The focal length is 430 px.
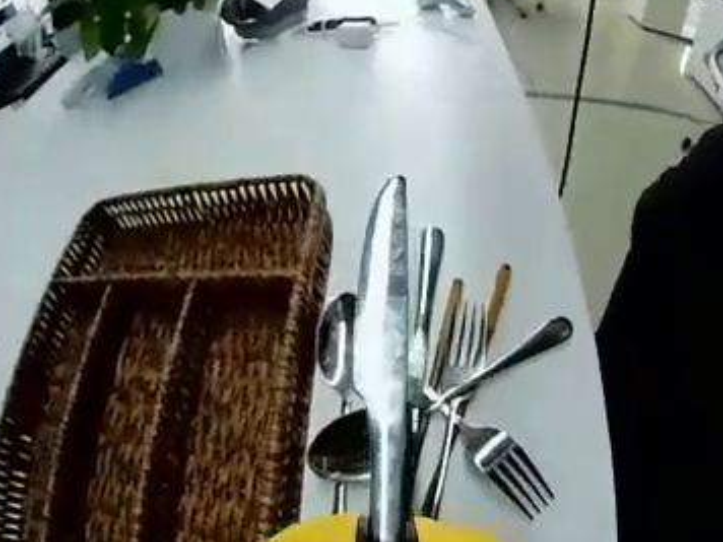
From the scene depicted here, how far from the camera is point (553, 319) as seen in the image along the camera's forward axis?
11.18 inches

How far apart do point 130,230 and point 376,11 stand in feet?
2.034

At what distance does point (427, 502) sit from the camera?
22.8 cm

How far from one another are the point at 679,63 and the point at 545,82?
1.331m

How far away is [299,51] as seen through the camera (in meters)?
0.630

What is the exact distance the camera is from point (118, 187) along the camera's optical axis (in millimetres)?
468

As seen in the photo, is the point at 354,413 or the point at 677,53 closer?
the point at 354,413

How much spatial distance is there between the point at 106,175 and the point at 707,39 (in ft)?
9.880

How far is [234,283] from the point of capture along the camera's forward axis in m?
0.296

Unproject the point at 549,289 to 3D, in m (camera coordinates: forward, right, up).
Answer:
(0.309, 0.145, -0.013)

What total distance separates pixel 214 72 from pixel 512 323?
617mm

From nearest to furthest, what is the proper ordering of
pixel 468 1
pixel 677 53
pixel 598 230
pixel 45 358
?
pixel 45 358, pixel 468 1, pixel 598 230, pixel 677 53

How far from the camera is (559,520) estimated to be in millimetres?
208

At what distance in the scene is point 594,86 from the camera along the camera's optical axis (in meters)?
1.845

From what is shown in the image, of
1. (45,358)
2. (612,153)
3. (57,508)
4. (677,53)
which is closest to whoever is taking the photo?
(57,508)

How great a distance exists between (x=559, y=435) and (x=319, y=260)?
210 millimetres

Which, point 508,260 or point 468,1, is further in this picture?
point 468,1

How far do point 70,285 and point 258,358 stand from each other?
199 millimetres

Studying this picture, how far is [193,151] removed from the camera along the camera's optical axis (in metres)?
0.486

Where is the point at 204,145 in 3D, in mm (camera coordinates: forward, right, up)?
(490, -195, 157)

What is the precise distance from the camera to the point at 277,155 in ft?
1.481

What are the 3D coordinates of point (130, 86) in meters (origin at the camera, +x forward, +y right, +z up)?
(0.674, -0.439, 0.356)
